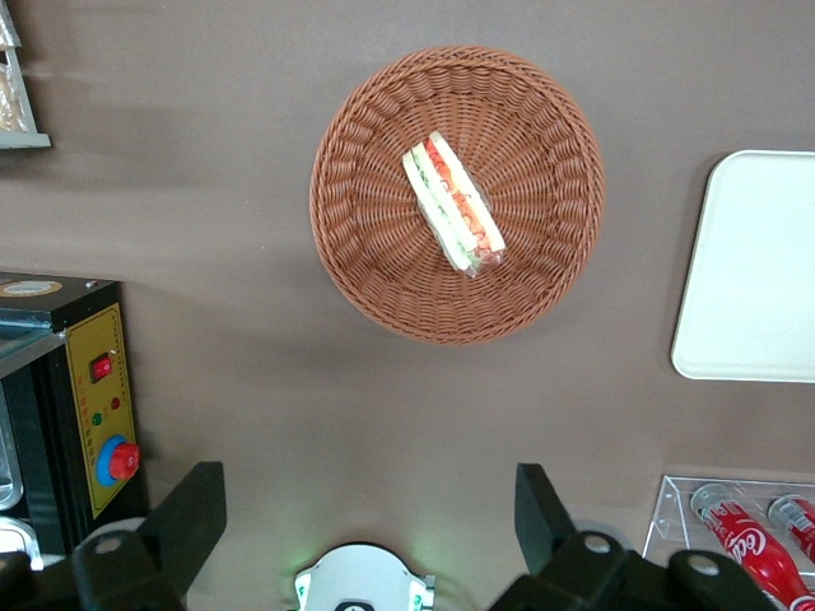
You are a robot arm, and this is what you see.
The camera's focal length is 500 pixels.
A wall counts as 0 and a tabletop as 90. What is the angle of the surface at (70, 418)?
16 degrees

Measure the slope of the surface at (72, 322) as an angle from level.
87 degrees

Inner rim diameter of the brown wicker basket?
27.3 cm

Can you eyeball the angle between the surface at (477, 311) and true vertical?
37 degrees

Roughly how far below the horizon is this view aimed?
72 degrees

